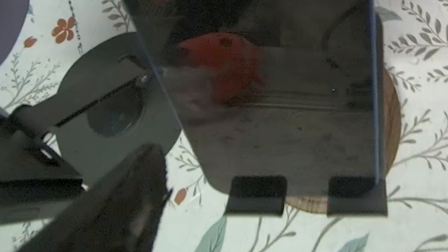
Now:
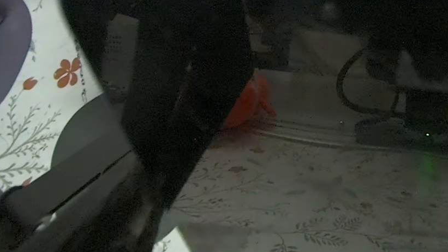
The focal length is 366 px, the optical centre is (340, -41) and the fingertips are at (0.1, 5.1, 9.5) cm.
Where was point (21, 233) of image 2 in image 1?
[33, 137]
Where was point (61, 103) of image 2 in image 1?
[59, 56]
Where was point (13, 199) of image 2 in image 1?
[23, 113]
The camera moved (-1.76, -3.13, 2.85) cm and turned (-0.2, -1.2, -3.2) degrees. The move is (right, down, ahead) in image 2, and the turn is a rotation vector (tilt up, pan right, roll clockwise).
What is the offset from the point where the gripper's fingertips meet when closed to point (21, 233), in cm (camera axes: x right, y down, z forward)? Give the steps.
Same point in image 1: (33, 137)
Lens distortion: small
With the camera's turn undone = (33, 137) rotated by (0.2, 1.2, 3.2) degrees = (37, 116)
Parallax in y = 116 - 233 = -117 px
Pixels from centre = 116 - (-41) = 157 px
Depth = (focal length * move down - pixels from centre * move ahead) / parallax = (366 * (-3.13) - 157 * 2.85) / (-117) = (-1145.58 - 447.45) / (-117) = -1593.03 / (-117) = 13.6 cm
Right of the camera ≈ -11.9 cm
Down from the camera ≈ 9.5 cm
Offset = (right, down, depth) - fingertips = (-11.9, 9.5, 13.6) - (0.1, 5.1, 9.5) = (-12.0, 4.4, 4.1) cm
Would closing now pinch that exact spot? no
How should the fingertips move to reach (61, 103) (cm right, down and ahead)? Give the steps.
Same point in image 1: (59, 56)
Lens distortion: small
With the camera's turn undone = (59, 56) rotated by (0.2, 1.2, 3.2) degrees = (66, 38)
Parallax in y = 38 - 103 = -65 px
Pixels from centre = 38 - (-41) = 79 px
Depth = (focal length * move down - pixels from centre * move ahead) / parallax = (366 * (-3.13) - 79 * 2.85) / (-65) = (-1145.58 - 225.15) / (-65) = -1370.73 / (-65) = 21.1 cm
Right of the camera ≈ -16.1 cm
Down from the camera ≈ 7.8 cm
Offset = (right, down, depth) - fingertips = (-16.1, 7.8, 21.1) - (0.1, 5.1, 9.5) = (-16.2, 2.7, 11.6) cm
Would closing now pinch that exact spot? no
